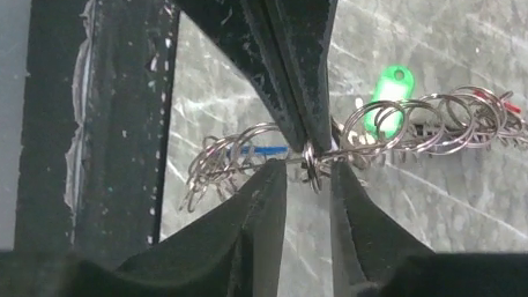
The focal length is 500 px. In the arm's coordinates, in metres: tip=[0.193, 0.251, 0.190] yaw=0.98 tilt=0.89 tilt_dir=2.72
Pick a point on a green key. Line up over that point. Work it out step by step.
Green key: at (395, 82)
Spot straight below the gripper: (374, 138)
Error right in the image: about 0.014 m
Error up in the image: about 0.037 m
Image right, in the arm's axes = (cos(yaw), sin(yaw)) = (cos(0.98), sin(0.98)) = (0.557, 0.830)
Image up, in the arm's axes = (-sin(yaw), cos(yaw)) = (-0.830, 0.557)
Move = error right * image right + error up * image up = 0.014 * (0.557, 0.830) + 0.037 * (-0.830, 0.557) = (-0.023, 0.032) m
Goal = tip + move = (0.193, 0.251) + (-0.023, 0.032) = (0.170, 0.283) m
Distance to move = sqrt((-0.023)^2 + 0.032^2) = 0.039 m
Already lined up (within 0.02 m)? 0.039 >= 0.02, so no
